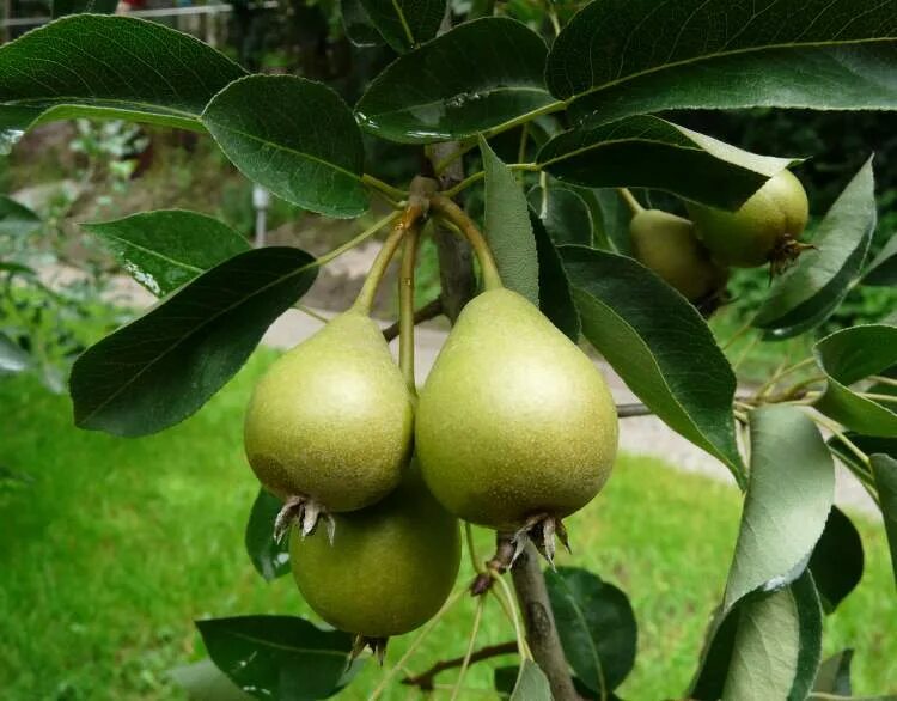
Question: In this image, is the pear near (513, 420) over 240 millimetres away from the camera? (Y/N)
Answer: Y

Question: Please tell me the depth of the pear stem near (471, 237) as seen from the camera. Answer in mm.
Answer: 381

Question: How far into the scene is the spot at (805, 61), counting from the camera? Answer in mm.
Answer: 352

